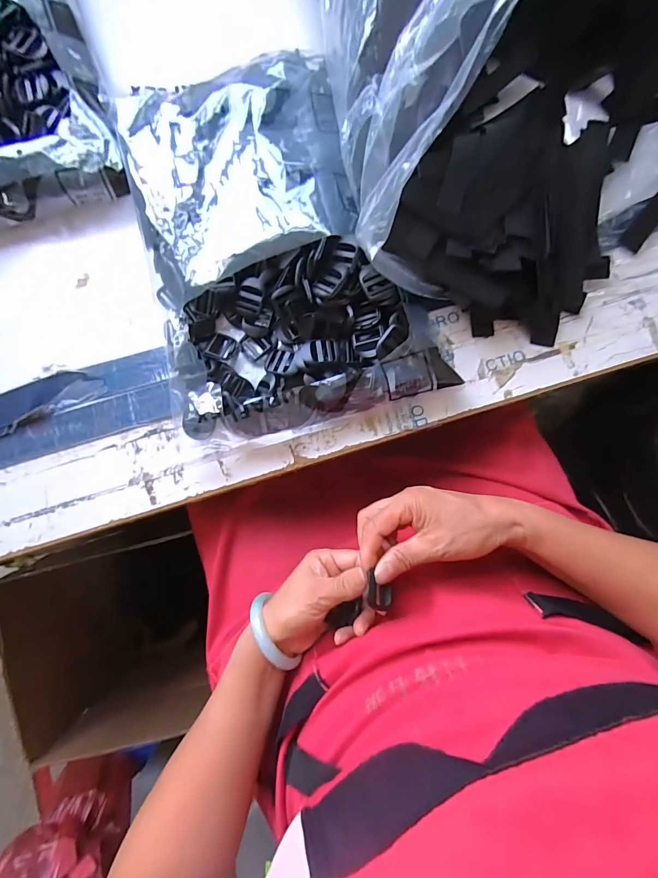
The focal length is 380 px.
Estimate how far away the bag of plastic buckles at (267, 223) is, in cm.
36.7
